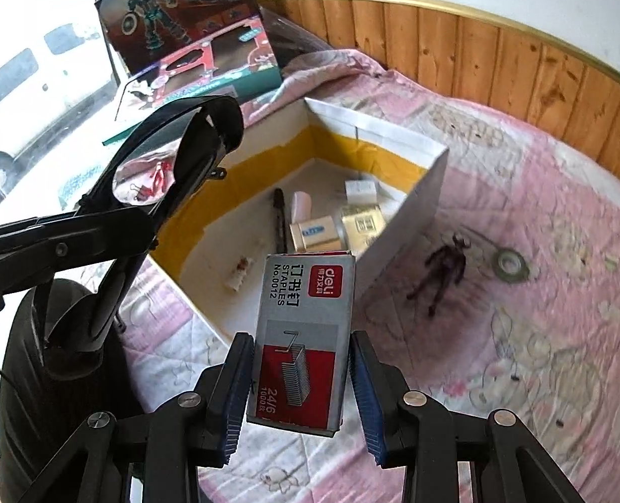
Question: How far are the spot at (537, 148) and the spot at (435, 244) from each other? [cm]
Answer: Roughly 34.1 cm.

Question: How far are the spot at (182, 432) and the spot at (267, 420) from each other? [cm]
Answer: Roughly 4.1 cm.

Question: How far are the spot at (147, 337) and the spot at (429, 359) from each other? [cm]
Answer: Roughly 34.7 cm.

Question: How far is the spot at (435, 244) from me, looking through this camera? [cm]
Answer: Roughly 38.2 cm.

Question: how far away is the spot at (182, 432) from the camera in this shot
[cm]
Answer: Roughly 5.8 cm.

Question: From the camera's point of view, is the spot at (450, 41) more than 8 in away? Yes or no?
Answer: Yes.

